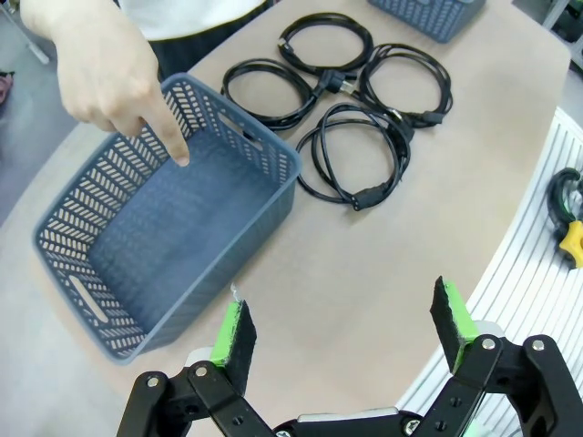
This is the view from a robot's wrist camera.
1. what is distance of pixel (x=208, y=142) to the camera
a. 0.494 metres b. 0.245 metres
a. 0.494 metres
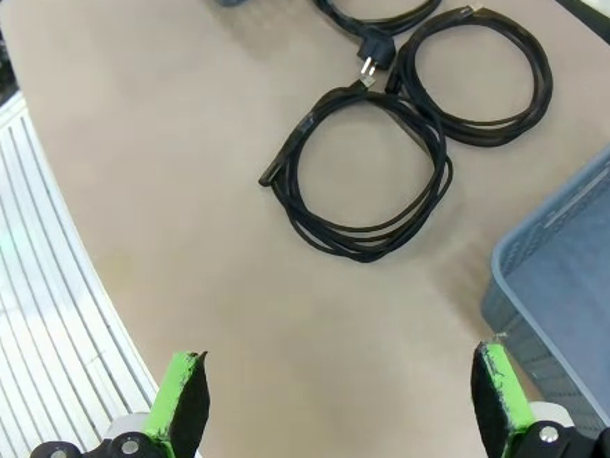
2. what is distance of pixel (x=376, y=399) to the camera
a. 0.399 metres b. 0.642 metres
a. 0.399 metres
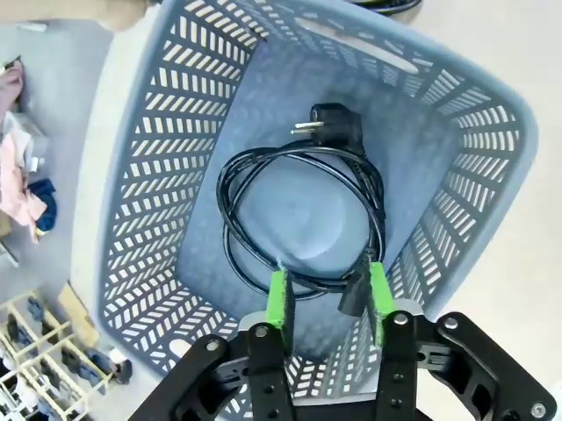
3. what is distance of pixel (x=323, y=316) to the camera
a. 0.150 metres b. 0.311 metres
b. 0.311 metres
